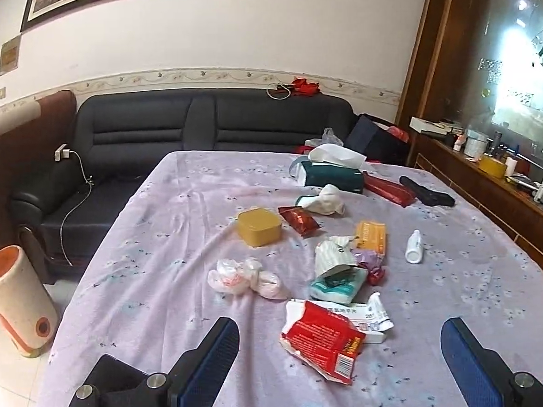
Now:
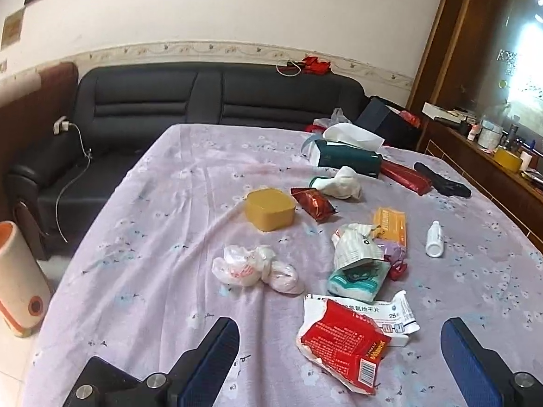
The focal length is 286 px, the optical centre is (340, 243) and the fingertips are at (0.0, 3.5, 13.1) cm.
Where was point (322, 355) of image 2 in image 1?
[302, 349]
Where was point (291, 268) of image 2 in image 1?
[275, 276]
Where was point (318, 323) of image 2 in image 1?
[298, 322]
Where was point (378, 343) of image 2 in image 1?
[353, 339]
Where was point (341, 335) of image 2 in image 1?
[319, 333]
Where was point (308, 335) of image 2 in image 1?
[290, 333]
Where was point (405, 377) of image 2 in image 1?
[380, 369]
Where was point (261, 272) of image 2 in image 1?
[250, 281]
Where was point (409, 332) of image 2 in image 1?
[384, 330]
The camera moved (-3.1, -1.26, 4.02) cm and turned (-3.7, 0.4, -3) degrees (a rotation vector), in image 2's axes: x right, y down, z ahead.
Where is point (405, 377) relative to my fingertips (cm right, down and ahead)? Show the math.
Match in image 1: (380, 369)
Lens distortion: too large to triangulate
Depth ≈ 26.7 cm
Right of the camera ≈ 6.7 cm
Down from the camera ≈ 13.9 cm
Offset = (right, down, depth) - fingertips = (6.7, 13.9, 26.7) - (0.0, 3.5, 13.1) = (6.7, 10.4, 13.6) cm
Would the fingertips close on that exact spot? no
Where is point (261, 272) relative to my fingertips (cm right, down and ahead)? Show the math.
Match in image 1: (250, 281)
Lens distortion: too large to triangulate
Depth ≈ 30.3 cm
Right of the camera ≈ -8.6 cm
Down from the camera ≈ 3.2 cm
Offset = (right, down, depth) - fingertips = (-8.6, 3.2, 30.3) - (0.0, 3.5, 13.1) = (-8.6, -0.3, 17.2) cm
Would the fingertips close on that exact spot? no
